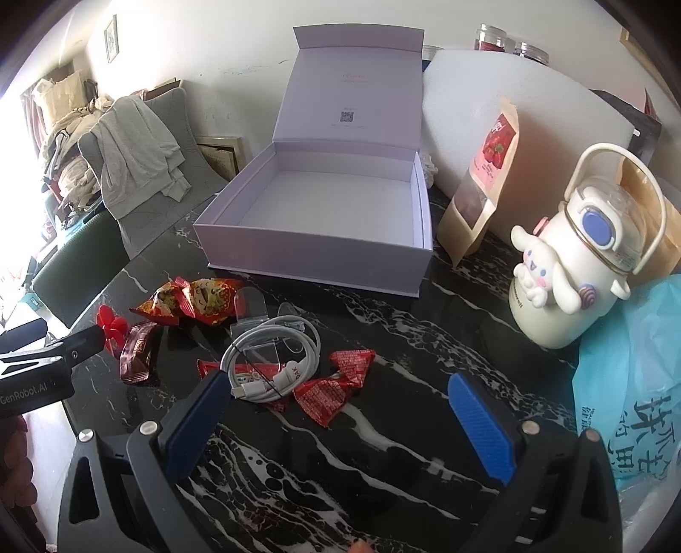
point 341,232 rearward offset from point 510,320 (centimeters):
6.9
point 141,400 → point 207,368 length (centimeters):
8.2
point 456,110 distance to camera (centimeters):
26.6
